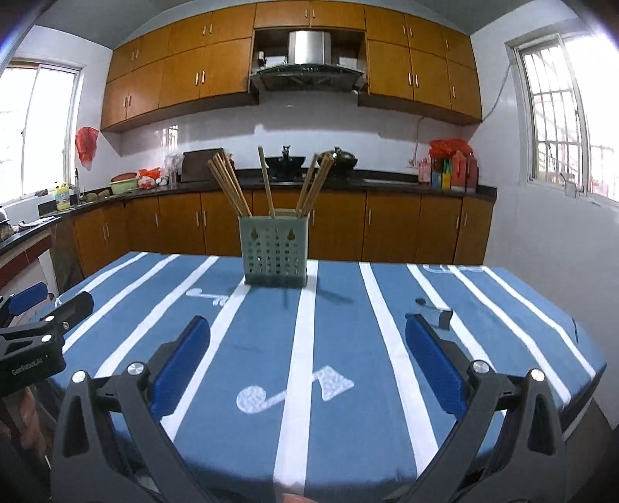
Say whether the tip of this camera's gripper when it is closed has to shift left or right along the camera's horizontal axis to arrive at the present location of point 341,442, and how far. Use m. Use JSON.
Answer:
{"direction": "right", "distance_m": 0.031}

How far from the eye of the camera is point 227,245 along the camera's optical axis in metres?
1.627

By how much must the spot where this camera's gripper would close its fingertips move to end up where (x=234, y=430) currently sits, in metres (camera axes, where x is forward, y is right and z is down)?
(0.051, -0.074, 0.140)

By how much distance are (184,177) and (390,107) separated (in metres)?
1.980

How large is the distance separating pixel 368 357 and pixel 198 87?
205.6 cm

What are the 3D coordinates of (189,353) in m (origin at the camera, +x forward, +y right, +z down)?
(0.086, -0.051, 0.043)

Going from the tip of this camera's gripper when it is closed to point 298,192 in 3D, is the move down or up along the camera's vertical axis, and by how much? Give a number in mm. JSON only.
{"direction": "up", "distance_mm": 427}

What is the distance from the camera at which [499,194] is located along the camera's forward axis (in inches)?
56.88

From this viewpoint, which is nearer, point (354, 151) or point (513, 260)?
point (513, 260)

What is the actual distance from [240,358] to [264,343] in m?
0.044

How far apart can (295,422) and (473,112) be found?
7.869 ft

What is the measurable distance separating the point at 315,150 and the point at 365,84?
2.412 feet

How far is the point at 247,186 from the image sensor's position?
1498mm

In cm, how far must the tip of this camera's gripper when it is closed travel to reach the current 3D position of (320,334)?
22.7

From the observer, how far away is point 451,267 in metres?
0.584

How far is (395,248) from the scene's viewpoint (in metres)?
1.654

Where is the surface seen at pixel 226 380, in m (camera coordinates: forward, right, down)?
(0.243, -0.097, 0.153)

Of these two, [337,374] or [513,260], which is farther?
[513,260]

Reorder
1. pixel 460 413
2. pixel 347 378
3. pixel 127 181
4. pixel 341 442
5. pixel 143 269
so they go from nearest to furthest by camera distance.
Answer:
pixel 460 413 < pixel 341 442 < pixel 347 378 < pixel 143 269 < pixel 127 181

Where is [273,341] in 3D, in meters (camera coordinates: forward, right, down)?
(0.320, -0.050, 0.127)

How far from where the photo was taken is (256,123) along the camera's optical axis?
1.856m

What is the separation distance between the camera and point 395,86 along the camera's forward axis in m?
1.427

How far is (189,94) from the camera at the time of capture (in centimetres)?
141.3

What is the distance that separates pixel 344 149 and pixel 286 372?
2008mm

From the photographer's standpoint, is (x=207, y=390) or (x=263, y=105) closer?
(x=207, y=390)

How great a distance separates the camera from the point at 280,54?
1611mm

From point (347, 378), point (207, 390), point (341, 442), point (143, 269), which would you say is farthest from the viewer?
point (143, 269)
